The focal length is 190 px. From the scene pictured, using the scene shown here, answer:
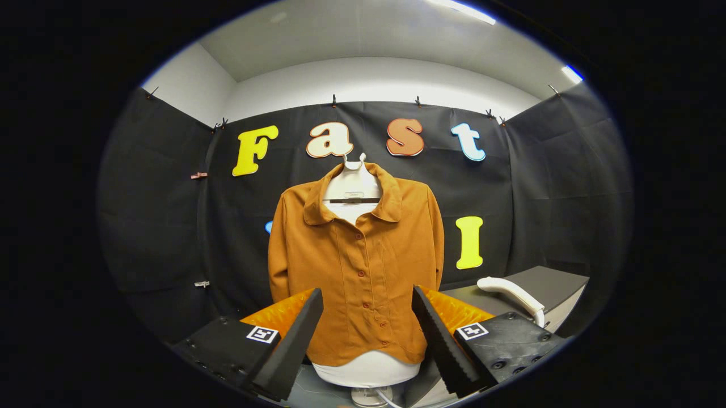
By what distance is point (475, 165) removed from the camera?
891 mm

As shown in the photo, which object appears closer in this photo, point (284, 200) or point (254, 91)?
point (284, 200)

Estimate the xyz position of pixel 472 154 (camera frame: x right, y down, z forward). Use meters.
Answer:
(0.590, -0.370, 0.879)

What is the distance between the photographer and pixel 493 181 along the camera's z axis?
35.28 inches

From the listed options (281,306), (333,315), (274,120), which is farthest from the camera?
(274,120)

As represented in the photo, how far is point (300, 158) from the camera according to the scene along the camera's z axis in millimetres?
810

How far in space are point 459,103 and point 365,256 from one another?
128.4 cm

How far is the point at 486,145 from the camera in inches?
35.57

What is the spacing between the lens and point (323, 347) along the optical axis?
1.127ft

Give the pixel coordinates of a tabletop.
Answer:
(553, 283)

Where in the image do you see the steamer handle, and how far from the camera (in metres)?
(510,292), 0.338 metres

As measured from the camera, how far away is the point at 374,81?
3.047ft

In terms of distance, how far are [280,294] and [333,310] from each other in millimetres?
132

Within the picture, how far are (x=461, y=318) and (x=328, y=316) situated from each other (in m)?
0.392

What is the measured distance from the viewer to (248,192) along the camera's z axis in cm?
76.4

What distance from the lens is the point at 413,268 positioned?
1.299ft

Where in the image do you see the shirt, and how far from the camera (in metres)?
[357, 266], 0.391 metres

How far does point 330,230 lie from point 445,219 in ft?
2.195

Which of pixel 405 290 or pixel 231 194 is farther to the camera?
pixel 231 194

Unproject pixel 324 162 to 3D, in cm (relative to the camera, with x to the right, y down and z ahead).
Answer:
(-20.1, -26.5, 82.5)

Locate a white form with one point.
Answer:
(353, 190)
